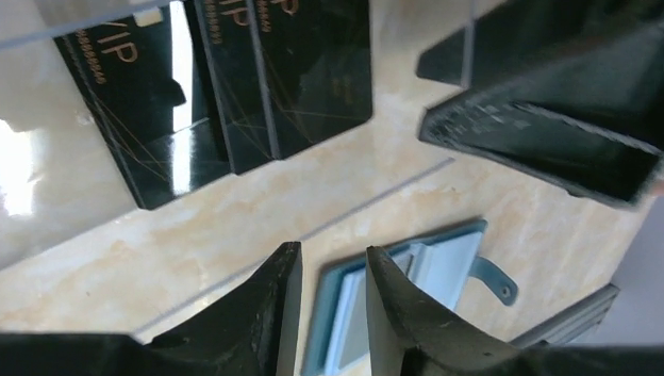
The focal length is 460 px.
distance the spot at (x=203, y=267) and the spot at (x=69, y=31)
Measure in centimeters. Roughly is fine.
approx. 12 centimeters

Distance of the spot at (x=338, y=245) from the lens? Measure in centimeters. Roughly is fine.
approx. 28 centimeters

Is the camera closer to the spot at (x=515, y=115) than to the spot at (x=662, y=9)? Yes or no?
no

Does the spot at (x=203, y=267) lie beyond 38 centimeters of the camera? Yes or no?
no

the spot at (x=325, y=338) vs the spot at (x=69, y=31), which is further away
the spot at (x=325, y=338)

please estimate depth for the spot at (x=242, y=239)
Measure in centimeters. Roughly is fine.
approx. 23 centimeters

